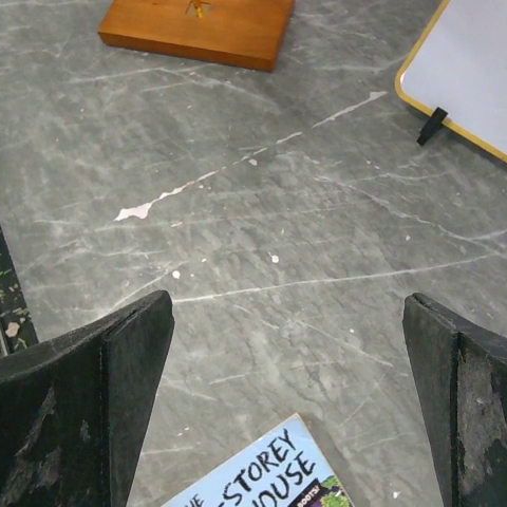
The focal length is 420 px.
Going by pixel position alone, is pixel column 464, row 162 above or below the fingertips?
above

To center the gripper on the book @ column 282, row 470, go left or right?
left

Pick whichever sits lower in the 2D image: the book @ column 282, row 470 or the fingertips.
the book @ column 282, row 470

